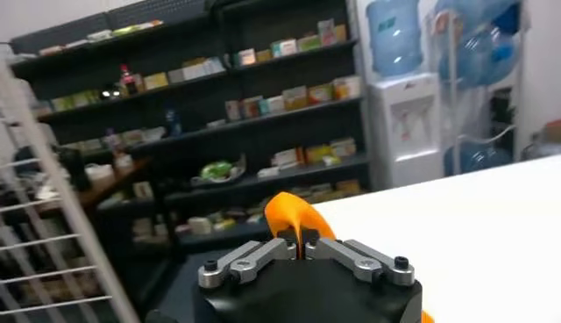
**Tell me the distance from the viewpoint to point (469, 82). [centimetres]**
roughly 152.2 centimetres

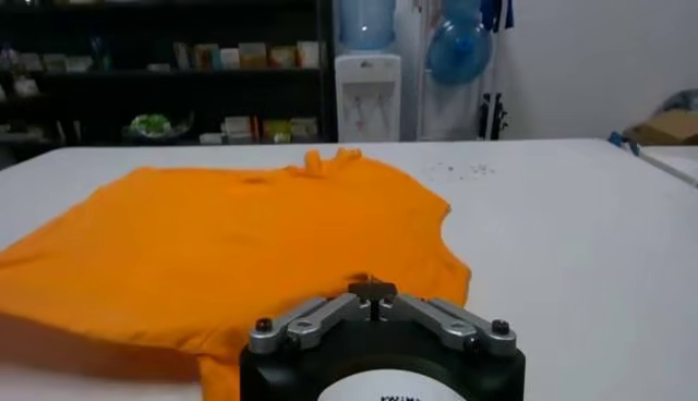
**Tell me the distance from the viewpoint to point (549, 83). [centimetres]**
roughly 192.2 centimetres

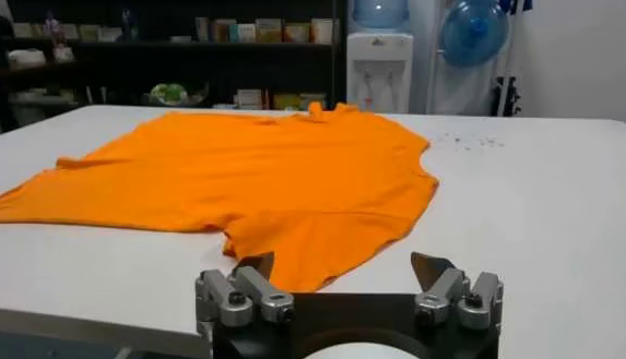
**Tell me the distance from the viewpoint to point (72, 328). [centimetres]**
roughly 29.0 centimetres

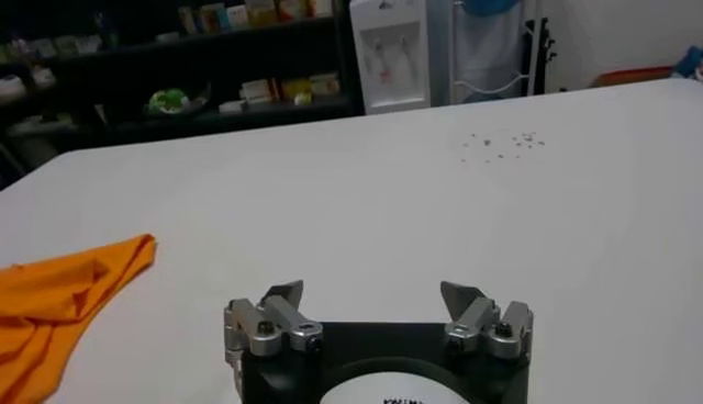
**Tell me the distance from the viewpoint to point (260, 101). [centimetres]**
roughly 193.6 centimetres

